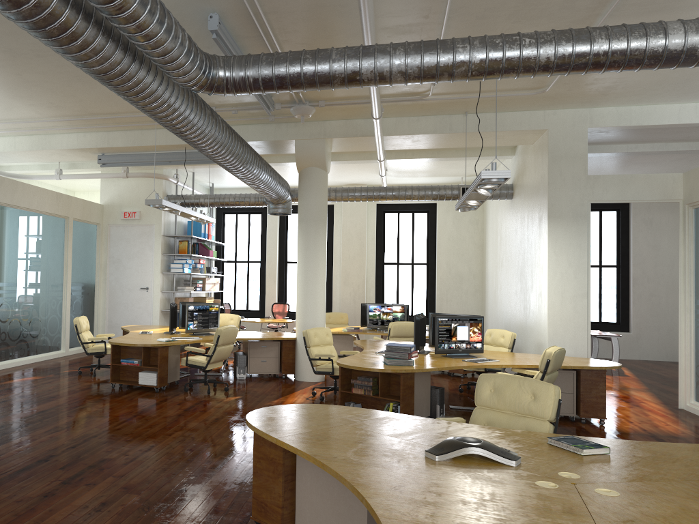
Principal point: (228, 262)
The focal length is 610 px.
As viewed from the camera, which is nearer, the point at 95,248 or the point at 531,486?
the point at 531,486

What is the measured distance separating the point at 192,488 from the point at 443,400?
4.01 metres

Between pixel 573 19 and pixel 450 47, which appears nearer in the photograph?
pixel 450 47

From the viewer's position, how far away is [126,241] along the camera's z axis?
1463cm

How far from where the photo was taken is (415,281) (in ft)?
78.3

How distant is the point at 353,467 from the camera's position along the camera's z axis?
10.2ft

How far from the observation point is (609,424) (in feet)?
25.0

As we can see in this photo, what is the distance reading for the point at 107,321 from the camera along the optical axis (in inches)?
578

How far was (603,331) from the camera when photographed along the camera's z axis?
14.5 meters

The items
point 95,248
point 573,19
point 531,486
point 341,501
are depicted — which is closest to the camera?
point 531,486

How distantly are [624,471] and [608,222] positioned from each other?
23942mm

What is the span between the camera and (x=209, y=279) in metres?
16.1

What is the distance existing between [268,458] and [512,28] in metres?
5.27

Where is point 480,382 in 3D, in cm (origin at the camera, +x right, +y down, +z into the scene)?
(196, 94, 473)

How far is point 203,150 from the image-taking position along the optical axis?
25.0 ft

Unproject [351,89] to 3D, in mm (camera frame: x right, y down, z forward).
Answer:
(1735, -2438, 8562)

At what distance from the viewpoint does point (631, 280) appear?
15016mm

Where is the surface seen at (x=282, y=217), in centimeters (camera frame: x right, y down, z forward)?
(156, -128, 1756)

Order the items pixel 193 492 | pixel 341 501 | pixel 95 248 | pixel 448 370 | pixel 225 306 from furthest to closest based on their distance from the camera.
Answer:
pixel 225 306 → pixel 95 248 → pixel 448 370 → pixel 193 492 → pixel 341 501

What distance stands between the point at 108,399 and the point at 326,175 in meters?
5.29

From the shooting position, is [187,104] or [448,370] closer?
[187,104]

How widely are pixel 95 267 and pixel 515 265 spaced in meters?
9.22

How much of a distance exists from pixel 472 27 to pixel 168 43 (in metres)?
3.72
